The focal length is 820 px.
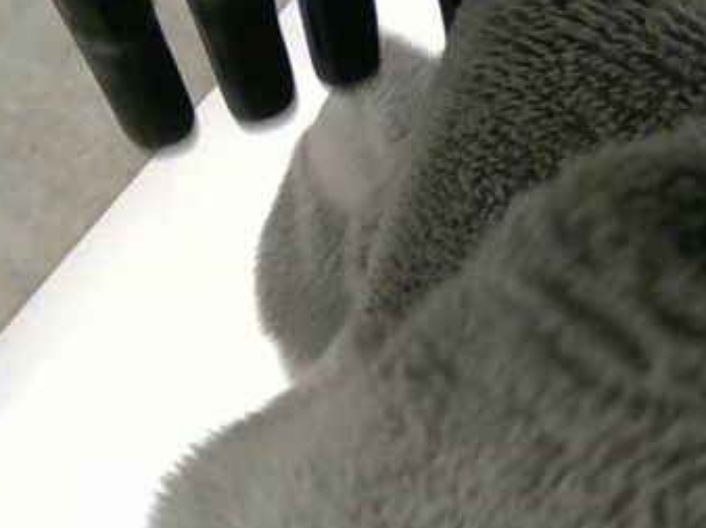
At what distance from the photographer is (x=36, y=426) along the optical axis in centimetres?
50.8

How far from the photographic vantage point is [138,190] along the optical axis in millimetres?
648

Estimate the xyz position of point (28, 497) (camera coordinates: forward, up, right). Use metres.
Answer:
(0.449, -0.122, -0.166)

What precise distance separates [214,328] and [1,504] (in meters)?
0.172

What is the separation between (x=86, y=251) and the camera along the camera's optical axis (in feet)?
2.134

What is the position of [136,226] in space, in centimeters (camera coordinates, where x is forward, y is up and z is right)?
(60.0, 2.5, -14.7)

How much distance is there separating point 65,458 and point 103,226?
25.3 centimetres

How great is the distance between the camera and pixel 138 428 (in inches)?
15.82

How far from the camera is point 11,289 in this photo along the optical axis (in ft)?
2.242

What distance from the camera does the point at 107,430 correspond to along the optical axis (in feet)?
1.412

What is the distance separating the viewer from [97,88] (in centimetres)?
64.9

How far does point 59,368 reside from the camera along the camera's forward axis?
54.3cm

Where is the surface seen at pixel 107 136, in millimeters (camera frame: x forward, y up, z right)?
(662, 96, -183)

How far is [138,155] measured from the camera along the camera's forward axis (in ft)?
2.212
